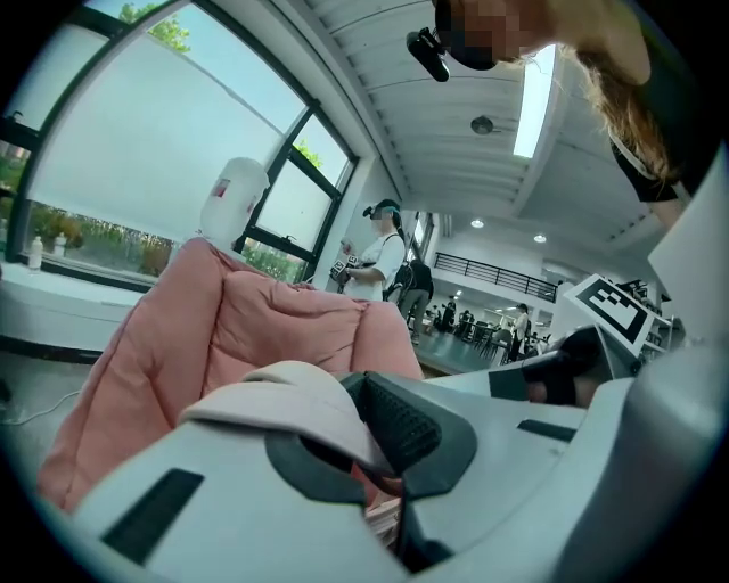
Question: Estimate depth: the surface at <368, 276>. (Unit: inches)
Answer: 45.7 inches

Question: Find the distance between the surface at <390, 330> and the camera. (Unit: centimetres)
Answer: 48.5 centimetres

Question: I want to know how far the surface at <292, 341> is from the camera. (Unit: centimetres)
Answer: 37.5 centimetres

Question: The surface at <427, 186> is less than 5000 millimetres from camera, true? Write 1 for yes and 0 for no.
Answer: 1

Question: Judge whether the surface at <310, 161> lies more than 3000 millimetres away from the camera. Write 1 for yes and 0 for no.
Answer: 0

